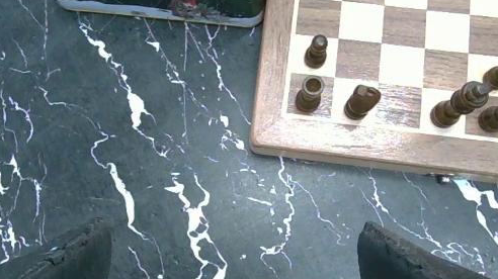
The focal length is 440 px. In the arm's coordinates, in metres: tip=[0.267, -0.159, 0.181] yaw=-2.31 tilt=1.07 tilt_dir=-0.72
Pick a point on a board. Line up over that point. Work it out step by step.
Board: pixel (422, 29)
Where the gripper would land: (240, 248)
Error right in the image: about 0.130 m
Error up in the image: about 0.153 m
Image right, in the arm's axes = (cos(yaw), sin(yaw)) = (cos(-2.31), sin(-2.31)) = (-0.674, -0.739)
Image up, in the arm's axes = (-sin(yaw), cos(yaw)) = (0.739, -0.674)
Move = error right * image right + error up * image up = 0.130 * (-0.674, -0.739) + 0.153 * (0.739, -0.674) = (0.025, -0.199) m
New position = tip + move = (0.267, -0.159) + (0.025, -0.199) = (0.292, -0.358) m
Length of the move = sqrt(0.025^2 + (-0.199)^2) = 0.201 m
Lined up already (within 0.02 m)? 0.201 >= 0.02, so no
